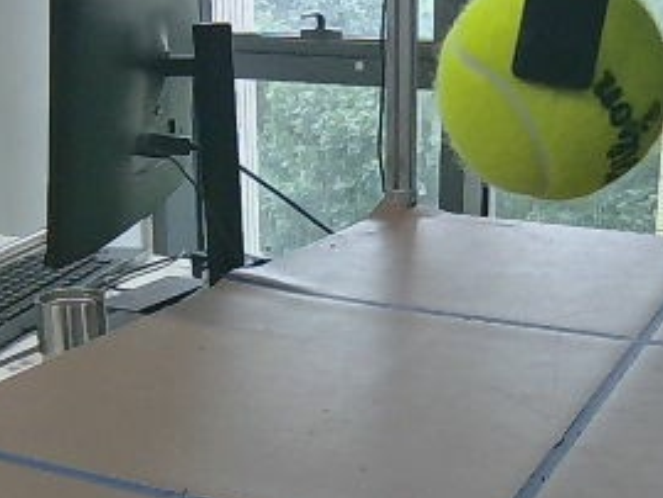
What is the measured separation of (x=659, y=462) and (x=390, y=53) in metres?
0.794

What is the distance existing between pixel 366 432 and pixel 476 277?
0.411 m

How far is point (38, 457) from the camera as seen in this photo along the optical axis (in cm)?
70.6

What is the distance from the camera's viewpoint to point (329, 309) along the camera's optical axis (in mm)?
1011

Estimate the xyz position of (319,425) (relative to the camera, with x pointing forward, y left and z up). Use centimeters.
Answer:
(75.0, 0.8, -11.6)

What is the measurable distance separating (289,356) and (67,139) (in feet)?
0.942

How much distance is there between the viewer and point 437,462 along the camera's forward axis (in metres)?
0.691

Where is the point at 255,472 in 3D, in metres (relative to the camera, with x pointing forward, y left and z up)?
(0.683, 0.045, -0.133)

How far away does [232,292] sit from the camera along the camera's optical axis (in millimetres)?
1075

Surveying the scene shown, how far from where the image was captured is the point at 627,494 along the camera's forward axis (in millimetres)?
646

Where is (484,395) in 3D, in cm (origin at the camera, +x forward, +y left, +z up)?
(80.3, -10.8, -10.4)

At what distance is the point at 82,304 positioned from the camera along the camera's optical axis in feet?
3.267

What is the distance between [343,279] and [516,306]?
18.3 centimetres

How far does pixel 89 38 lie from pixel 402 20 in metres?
0.454

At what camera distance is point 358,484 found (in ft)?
2.171

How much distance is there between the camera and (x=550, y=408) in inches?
30.71

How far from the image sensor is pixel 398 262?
117.8 centimetres

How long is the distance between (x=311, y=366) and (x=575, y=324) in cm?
24.6
